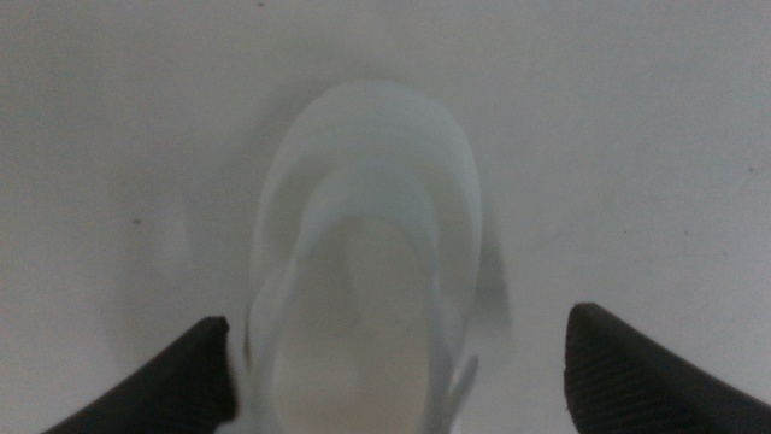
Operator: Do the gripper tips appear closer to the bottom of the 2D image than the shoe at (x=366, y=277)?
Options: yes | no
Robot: yes
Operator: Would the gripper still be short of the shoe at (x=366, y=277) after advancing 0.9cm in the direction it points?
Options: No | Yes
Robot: Yes
